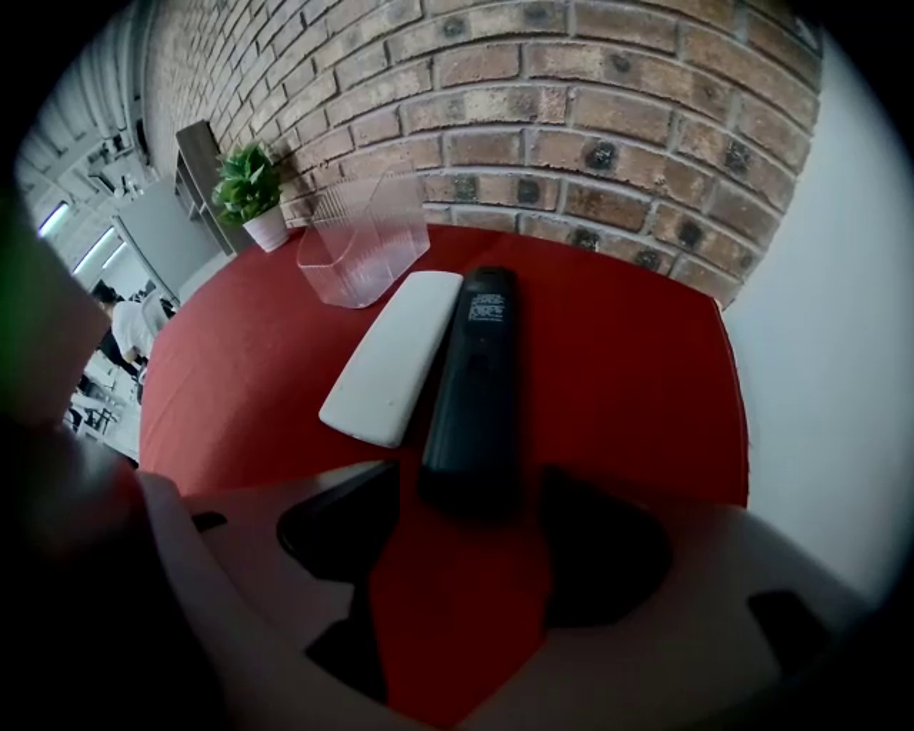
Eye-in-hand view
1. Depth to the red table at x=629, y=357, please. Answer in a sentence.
Along the camera's viewing axis, the red table at x=629, y=357 is 0.147 m out.
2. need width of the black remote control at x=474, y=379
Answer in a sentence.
The black remote control at x=474, y=379 has a width of 0.047 m.
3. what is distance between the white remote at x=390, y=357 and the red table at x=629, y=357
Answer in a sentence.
From the white remote at x=390, y=357 to the red table at x=629, y=357 it is 0.184 m.
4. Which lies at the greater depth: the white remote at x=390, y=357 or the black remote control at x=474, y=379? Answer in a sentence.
Of the two, the white remote at x=390, y=357 and the black remote control at x=474, y=379, the farther is the white remote.
